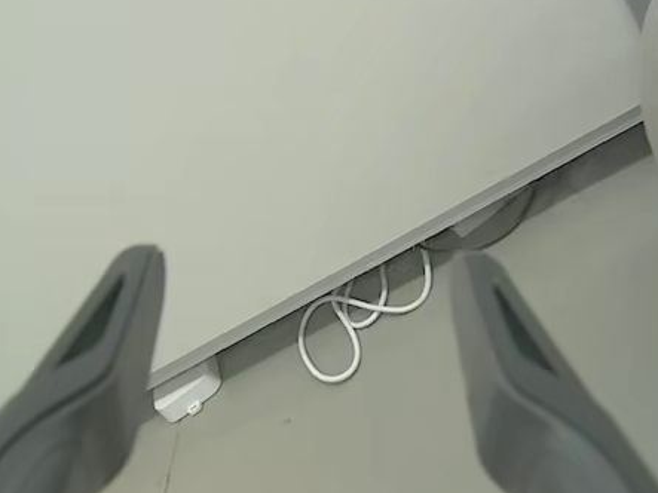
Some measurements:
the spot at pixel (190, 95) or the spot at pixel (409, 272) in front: The spot at pixel (190, 95).
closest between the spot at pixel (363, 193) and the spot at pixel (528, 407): The spot at pixel (528, 407).
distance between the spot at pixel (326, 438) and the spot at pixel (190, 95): 395mm.
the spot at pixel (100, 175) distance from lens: 776mm.
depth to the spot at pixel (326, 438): 800mm.
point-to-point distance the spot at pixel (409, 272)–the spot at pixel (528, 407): 841mm.
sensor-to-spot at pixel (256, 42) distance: 703mm.
